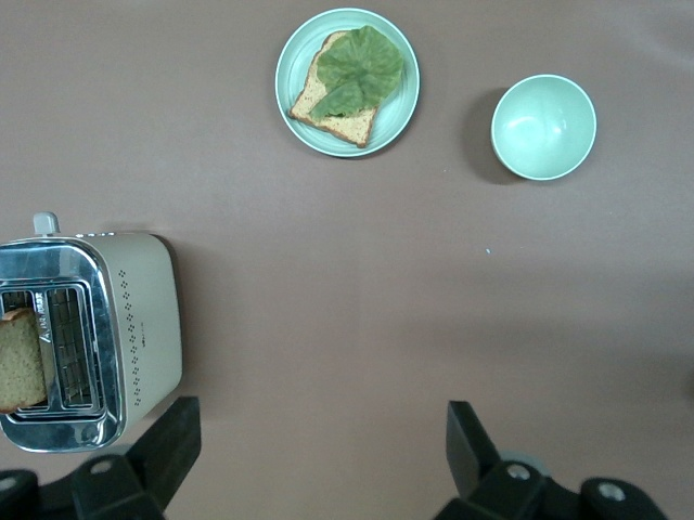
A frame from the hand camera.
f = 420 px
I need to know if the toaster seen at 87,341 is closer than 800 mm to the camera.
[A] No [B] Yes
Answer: [B]
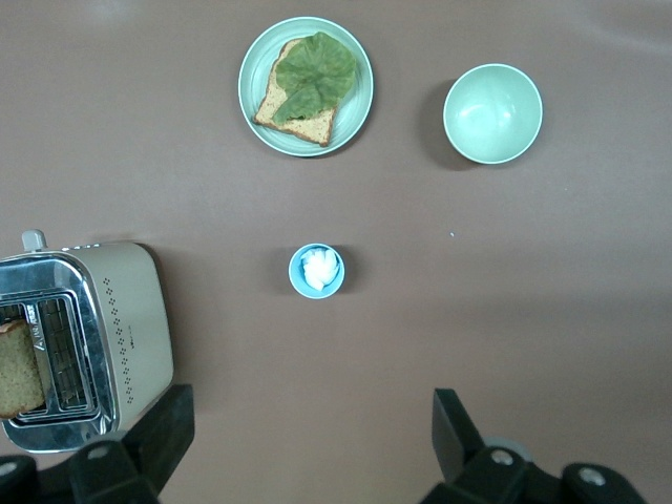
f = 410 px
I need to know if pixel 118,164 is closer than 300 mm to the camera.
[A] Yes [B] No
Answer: [B]
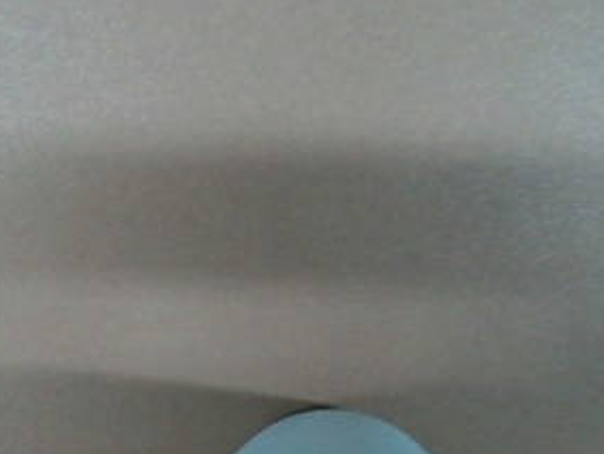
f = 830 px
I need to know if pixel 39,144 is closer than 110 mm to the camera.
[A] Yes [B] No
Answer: [B]
